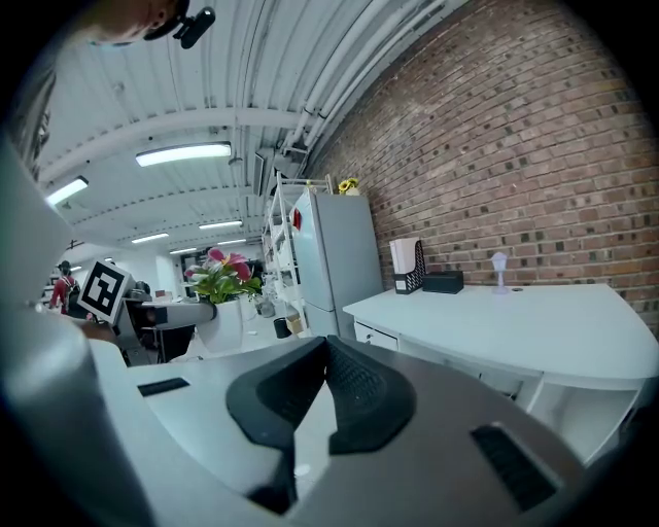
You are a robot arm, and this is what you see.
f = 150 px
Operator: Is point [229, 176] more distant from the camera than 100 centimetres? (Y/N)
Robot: Y
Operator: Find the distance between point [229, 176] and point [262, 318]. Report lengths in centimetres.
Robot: 307.8
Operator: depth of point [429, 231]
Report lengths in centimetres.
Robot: 90.3
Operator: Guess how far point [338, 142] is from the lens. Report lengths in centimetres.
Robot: 158.0
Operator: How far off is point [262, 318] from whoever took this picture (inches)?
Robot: 122.8
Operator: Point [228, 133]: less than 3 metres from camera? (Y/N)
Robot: Y
